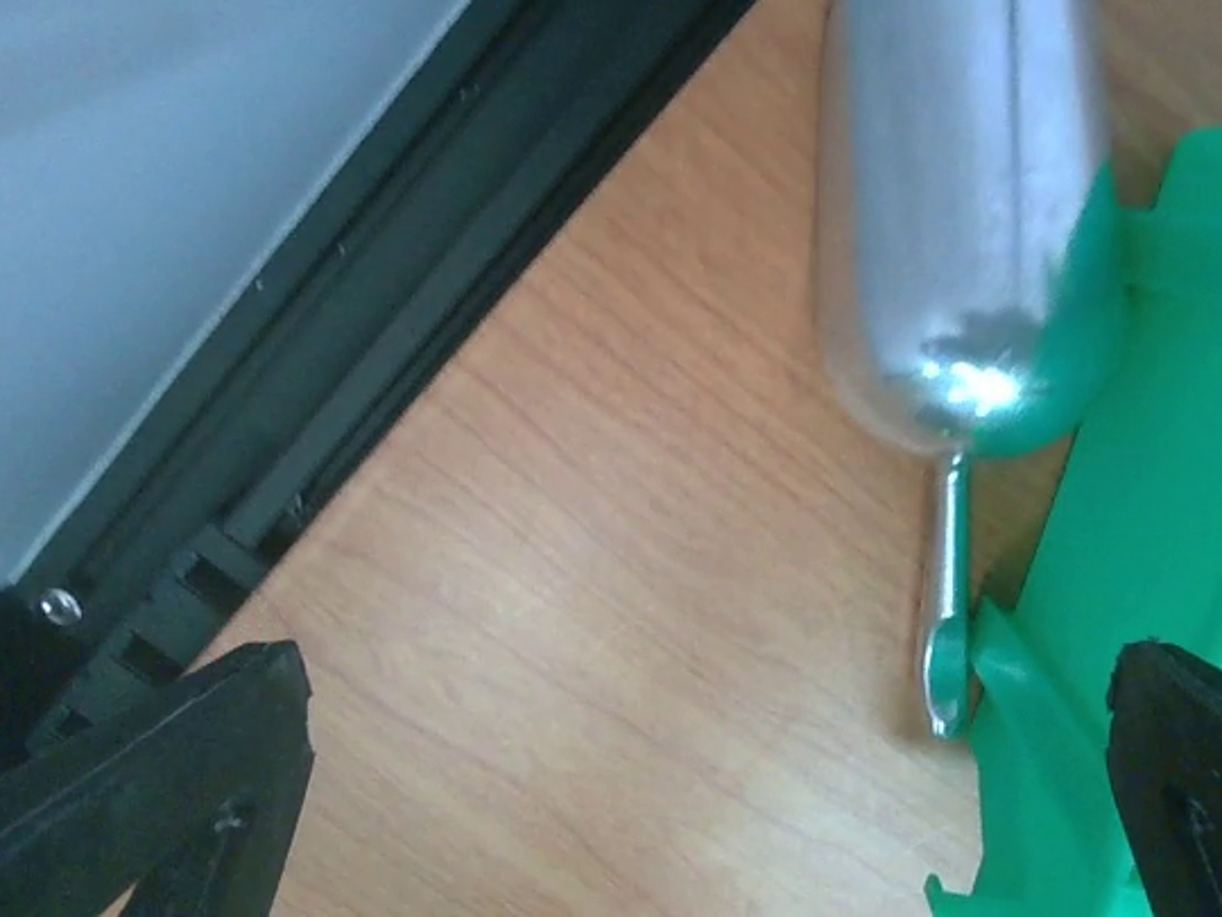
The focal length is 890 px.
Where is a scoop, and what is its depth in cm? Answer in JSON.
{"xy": [971, 318], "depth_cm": 16.5}
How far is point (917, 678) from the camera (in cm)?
20.9
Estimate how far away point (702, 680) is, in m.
0.21
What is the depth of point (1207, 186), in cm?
17.0
